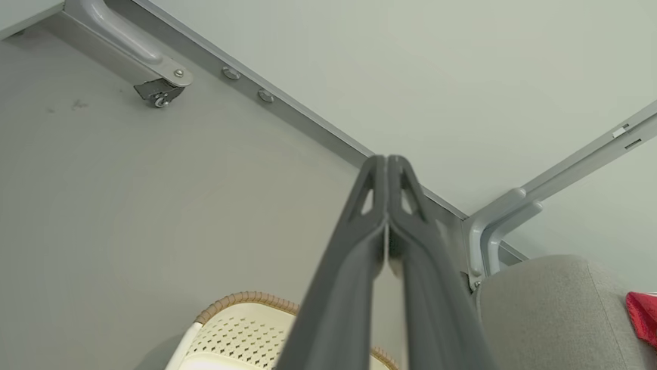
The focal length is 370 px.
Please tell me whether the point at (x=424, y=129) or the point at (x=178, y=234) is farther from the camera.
the point at (x=424, y=129)
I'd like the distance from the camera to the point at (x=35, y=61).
57 cm
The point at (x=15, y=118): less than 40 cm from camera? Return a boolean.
false
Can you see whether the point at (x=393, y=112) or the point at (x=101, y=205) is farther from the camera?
the point at (x=393, y=112)
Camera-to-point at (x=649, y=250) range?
87 cm
